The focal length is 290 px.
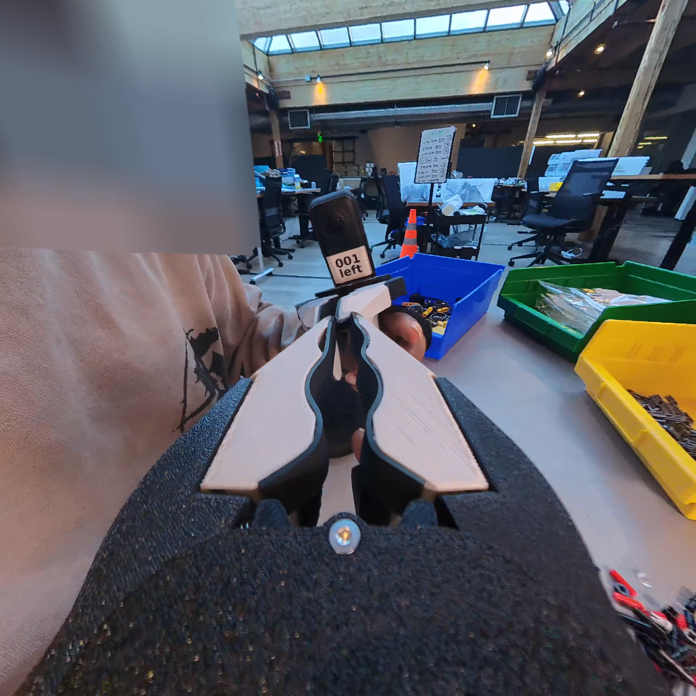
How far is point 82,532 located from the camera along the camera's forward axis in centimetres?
17.1

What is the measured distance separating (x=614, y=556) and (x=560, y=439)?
0.411 ft

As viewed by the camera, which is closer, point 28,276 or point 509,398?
point 28,276

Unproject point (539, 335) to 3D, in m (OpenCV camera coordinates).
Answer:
(0.343, -0.022, 0.522)

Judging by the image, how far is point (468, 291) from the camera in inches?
26.16

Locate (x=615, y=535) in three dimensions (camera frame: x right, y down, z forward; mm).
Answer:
(224, 157, 245)

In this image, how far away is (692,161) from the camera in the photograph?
481.6cm

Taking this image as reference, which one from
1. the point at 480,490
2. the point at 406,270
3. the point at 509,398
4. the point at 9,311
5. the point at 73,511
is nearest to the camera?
the point at 480,490

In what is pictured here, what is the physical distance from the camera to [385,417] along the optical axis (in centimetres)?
8.1

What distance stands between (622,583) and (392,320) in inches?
9.98

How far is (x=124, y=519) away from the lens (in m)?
0.058

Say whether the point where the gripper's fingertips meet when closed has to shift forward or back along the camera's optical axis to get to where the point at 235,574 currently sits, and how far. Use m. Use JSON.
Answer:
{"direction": "back", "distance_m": 0.106}

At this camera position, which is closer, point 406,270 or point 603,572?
point 603,572

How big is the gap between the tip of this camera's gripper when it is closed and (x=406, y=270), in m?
0.586

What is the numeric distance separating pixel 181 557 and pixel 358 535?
0.030 meters

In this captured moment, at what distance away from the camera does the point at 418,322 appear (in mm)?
221

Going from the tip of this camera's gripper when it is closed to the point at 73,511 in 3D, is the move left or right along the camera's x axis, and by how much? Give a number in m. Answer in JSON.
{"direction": "left", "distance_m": 0.159}

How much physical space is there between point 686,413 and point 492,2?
5.916 metres

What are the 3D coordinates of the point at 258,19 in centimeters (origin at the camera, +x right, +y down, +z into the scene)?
(-129.5, -473.9, 421.6)

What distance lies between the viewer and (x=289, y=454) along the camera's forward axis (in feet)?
0.230

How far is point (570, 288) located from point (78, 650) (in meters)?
0.747

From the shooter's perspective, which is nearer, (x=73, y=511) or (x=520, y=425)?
(x=73, y=511)

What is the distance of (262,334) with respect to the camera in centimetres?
39.3

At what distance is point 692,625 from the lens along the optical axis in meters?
0.191

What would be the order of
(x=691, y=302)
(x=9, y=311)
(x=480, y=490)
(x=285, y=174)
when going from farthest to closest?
(x=285, y=174) → (x=691, y=302) → (x=9, y=311) → (x=480, y=490)

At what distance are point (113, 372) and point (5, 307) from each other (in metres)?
0.065

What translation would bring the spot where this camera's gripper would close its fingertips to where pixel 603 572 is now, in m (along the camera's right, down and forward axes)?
(0.194, 0.185, 0.069)
